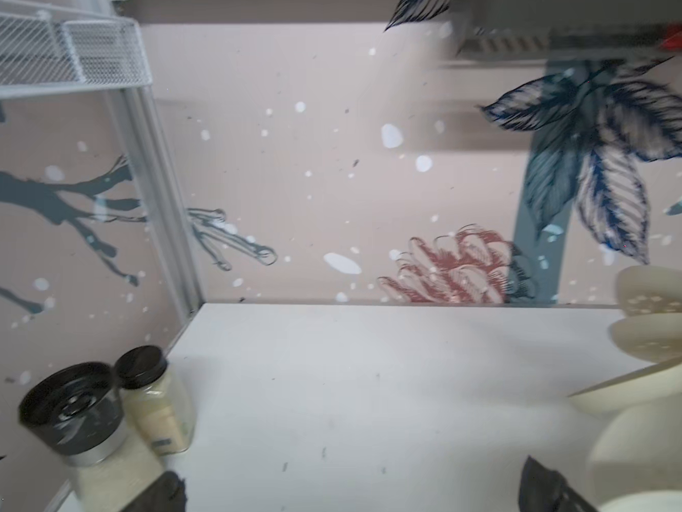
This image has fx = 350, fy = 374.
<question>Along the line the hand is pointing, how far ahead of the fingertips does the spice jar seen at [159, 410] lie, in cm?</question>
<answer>Around 18.1 centimeters</answer>
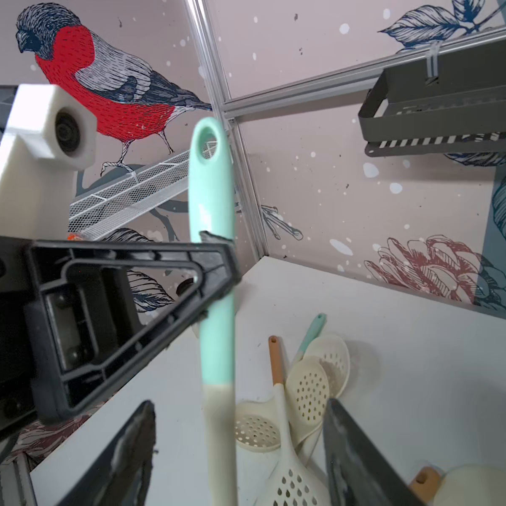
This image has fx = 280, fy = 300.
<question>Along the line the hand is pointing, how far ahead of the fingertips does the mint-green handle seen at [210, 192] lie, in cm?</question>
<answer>Around 5.8 centimeters</answer>
